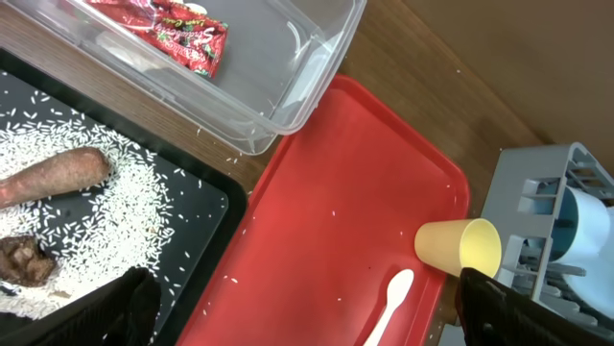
Measured from the camera, what are the coordinates of the brown sausage-shaped scrap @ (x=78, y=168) along x forward, y left, z up? Please use cm. (24.7, 18.4, 0.4)
Locate the yellow cup relative to the gripper fingertips. Express the answer as x, y, z in cm on the camera axes x forward, y left, z up. (26.5, -17.5, -4.8)
